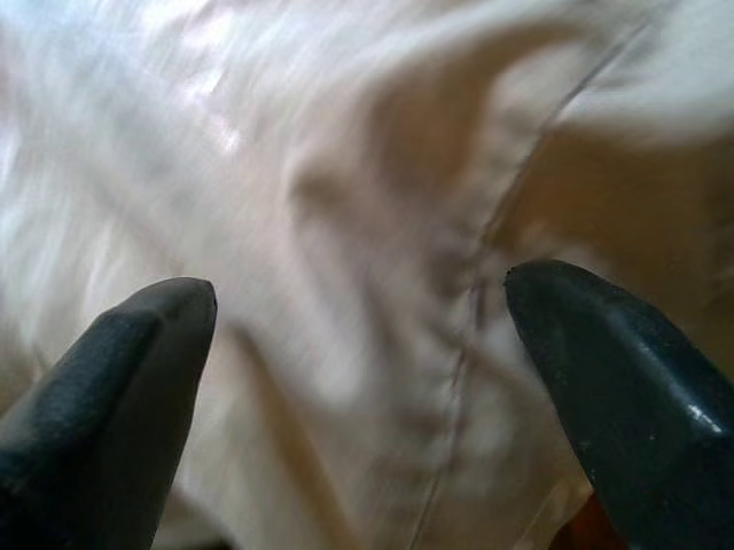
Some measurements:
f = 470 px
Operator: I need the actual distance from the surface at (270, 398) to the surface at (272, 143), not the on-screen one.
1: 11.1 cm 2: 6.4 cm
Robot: 2
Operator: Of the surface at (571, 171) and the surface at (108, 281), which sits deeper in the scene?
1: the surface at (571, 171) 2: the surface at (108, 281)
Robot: 2
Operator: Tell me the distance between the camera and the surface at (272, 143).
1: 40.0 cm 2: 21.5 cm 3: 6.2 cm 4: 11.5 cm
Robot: 4
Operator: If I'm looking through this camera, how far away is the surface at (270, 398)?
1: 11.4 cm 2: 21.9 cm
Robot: 1
